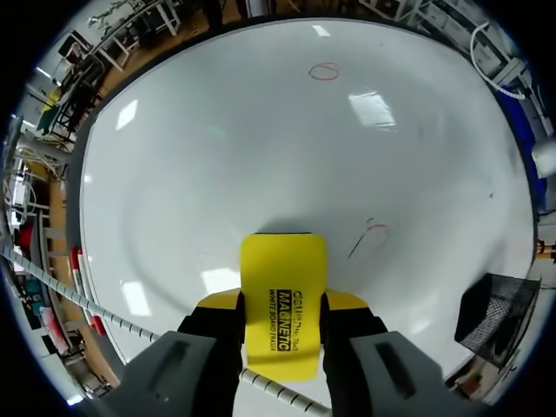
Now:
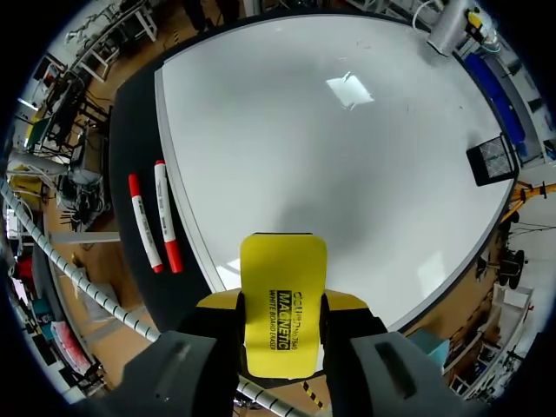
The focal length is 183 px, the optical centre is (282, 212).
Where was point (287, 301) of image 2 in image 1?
moved
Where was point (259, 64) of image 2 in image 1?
[139, 145]
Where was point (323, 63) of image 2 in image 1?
[210, 136]
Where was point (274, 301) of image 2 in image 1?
moved
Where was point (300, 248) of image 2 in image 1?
moved
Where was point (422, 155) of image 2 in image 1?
hidden
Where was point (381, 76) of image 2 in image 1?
[328, 153]
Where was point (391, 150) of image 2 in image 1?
hidden
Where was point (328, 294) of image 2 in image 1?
on the gripper
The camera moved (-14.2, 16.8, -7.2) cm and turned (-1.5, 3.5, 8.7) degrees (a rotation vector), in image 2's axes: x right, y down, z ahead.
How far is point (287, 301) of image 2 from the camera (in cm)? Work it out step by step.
Same point in image 1: it moved, so can't triangulate
Depth ≈ 9.1 cm
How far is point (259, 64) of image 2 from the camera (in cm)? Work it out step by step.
Same point in image 1: (139, 145)
Lens distortion: too large to triangulate
Depth ≈ 20.6 cm
